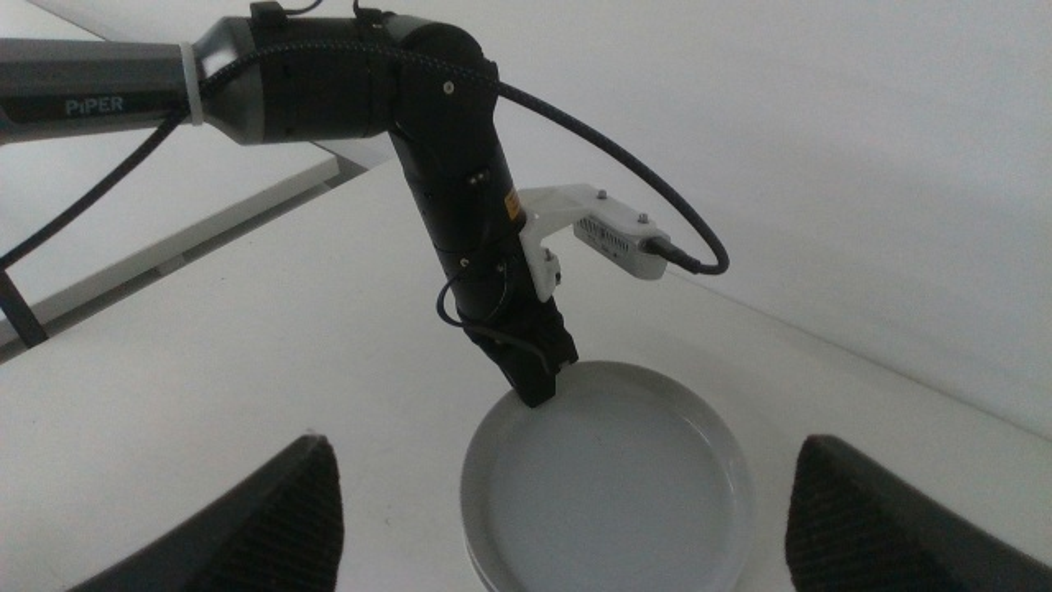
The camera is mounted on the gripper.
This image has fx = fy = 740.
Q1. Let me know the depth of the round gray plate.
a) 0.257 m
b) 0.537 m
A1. b) 0.537 m

